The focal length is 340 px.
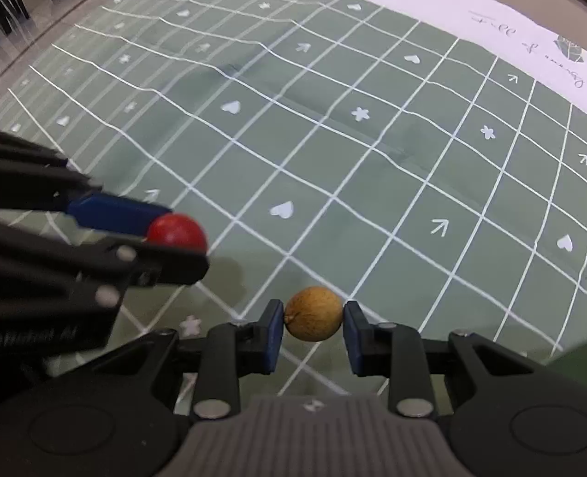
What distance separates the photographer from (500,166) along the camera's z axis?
0.230 metres

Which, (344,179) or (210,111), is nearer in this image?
(344,179)

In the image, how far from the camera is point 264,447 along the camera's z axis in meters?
0.046

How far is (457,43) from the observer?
0.289 m

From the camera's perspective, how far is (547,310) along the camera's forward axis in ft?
0.610

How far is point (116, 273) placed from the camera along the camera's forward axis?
103mm

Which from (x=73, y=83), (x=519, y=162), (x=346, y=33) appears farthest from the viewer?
(x=73, y=83)

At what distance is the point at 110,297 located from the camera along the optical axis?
8.8 cm

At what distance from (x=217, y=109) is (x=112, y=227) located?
16.6cm

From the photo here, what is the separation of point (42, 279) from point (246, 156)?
7.81 inches

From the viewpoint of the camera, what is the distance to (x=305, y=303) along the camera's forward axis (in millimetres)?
142

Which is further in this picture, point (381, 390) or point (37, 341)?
point (381, 390)

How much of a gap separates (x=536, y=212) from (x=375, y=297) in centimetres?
14.3

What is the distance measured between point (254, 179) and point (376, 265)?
10.6 cm

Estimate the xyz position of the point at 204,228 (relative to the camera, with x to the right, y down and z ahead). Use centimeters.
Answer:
(-6.2, -0.7, 23.7)

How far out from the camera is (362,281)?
0.211 m

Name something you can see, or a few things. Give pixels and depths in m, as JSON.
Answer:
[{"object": "small round brown fruit", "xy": [313, 314], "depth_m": 0.139}, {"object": "red fruit", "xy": [177, 232], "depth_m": 0.151}]

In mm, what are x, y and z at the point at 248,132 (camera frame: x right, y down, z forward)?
(-36, -83, 263)
